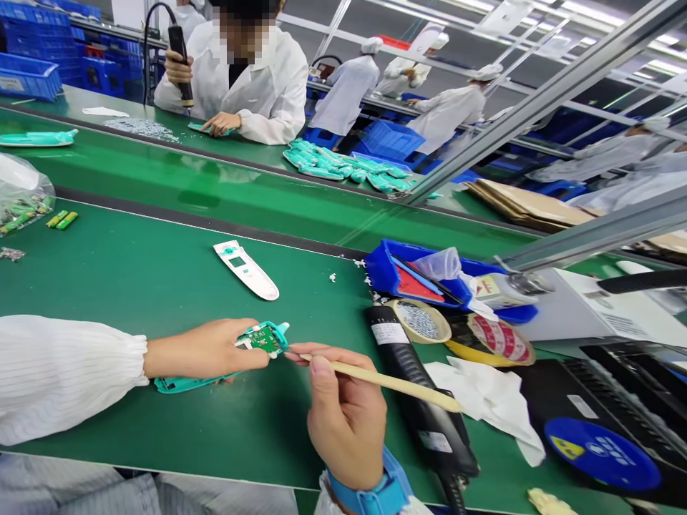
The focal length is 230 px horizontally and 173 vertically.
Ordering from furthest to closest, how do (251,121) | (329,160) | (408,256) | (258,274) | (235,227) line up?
1. (329,160)
2. (251,121)
3. (408,256)
4. (235,227)
5. (258,274)

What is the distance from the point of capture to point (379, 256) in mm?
445

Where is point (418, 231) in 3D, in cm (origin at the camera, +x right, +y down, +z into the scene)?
(19.2, -10.2, 86.2)

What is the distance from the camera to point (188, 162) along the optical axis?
2.643 feet

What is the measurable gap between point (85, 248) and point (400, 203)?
0.801 m

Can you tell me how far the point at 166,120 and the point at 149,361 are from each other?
0.932 metres

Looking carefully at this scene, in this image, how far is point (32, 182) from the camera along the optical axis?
13.7 centimetres

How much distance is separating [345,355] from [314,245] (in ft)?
0.859

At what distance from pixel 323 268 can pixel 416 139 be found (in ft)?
10.292

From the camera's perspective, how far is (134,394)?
154mm

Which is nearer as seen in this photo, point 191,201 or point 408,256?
point 408,256

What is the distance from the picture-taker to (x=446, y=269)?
0.445 m

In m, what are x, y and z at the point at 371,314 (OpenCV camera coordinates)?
(0.033, 0.103, 0.371)

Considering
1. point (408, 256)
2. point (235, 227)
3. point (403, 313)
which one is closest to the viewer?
point (235, 227)

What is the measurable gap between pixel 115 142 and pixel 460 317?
0.876 m

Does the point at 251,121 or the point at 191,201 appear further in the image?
the point at 191,201

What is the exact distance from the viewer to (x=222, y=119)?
22.73 inches

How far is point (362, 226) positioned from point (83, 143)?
794 mm

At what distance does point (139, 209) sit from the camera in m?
0.265

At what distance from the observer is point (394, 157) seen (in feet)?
9.853

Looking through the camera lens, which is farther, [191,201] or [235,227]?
[191,201]

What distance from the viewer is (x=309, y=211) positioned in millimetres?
736

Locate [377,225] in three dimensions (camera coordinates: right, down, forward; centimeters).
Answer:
(9.1, -13.0, 82.3)
